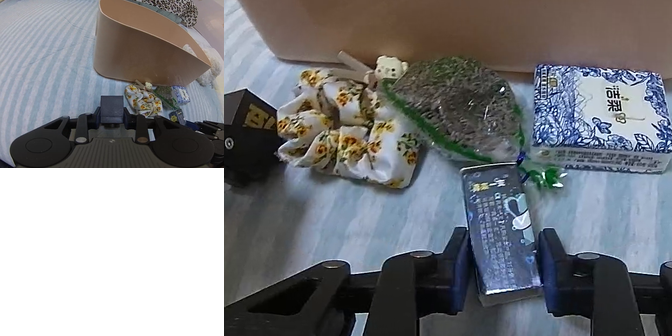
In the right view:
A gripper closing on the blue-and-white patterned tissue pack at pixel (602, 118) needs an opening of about 6.2cm.
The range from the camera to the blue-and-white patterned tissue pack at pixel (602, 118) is 17.1cm.
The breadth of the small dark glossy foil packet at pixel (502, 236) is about 2.0cm.
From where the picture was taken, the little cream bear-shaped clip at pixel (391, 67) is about 19.8cm away.
